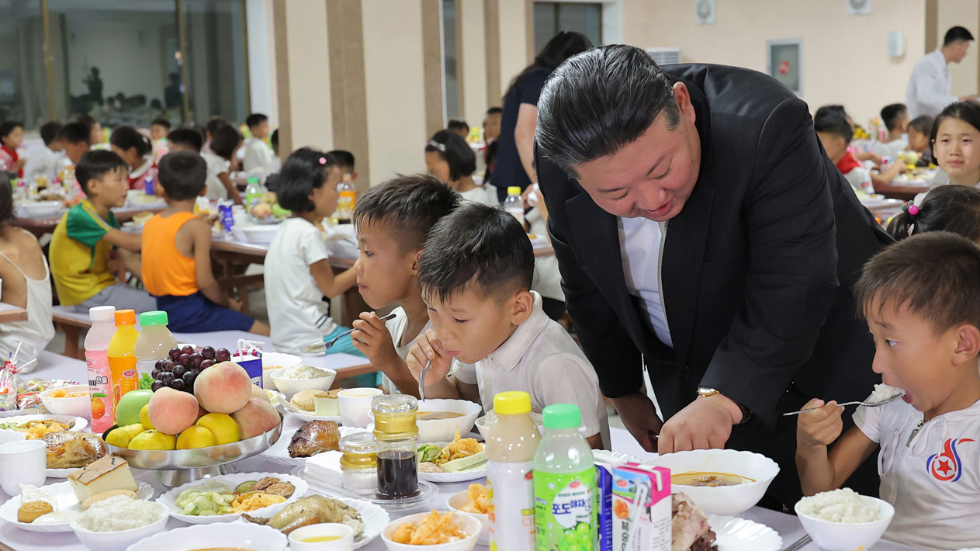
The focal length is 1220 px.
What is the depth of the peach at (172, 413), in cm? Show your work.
Endpoints: (145, 410), (200, 410)
True span ≈ 8.4 cm
Apparent span = 200 - 145 = 55 px
Distance = focal length × true span / apparent span = 1220 × 8.4 / 55 = 186.3 cm
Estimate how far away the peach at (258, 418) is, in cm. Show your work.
Endpoints: (240, 437), (280, 416)
True span ≈ 7.2 cm
Apparent span = √((280 - 240)² + (437 - 416)²) = 45 px
Distance = focal length × true span / apparent span = 1220 × 7.2 / 45 = 195.2 cm
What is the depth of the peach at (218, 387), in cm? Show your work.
Endpoints: (193, 387), (251, 387)
True span ≈ 9.0 cm
Apparent span = 251 - 193 = 58 px
Distance = focal length × true span / apparent span = 1220 × 9.0 / 58 = 189.3 cm
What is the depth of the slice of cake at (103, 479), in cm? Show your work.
Endpoints: (74, 494), (130, 469)
True span ≈ 8.9 cm
Apparent span = √((130 - 74)² + (494 - 469)²) = 61 px
Distance = focal length × true span / apparent span = 1220 × 8.9 / 61 = 178.0 cm
